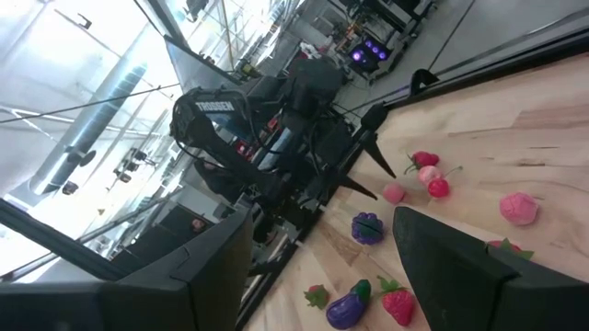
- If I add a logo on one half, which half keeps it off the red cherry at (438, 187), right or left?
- left
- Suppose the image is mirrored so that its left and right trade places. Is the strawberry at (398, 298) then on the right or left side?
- left
